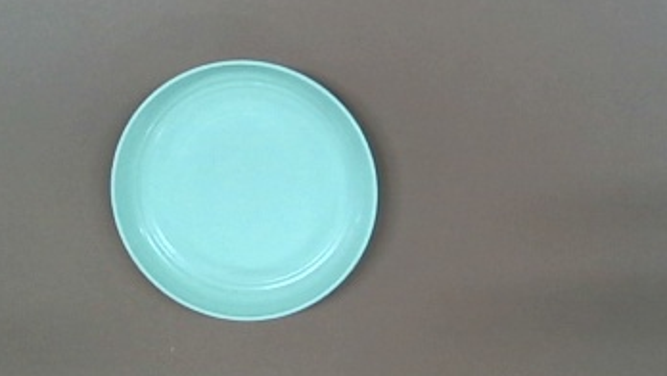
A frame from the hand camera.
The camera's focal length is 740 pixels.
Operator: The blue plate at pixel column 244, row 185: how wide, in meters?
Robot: About 0.199 m across.
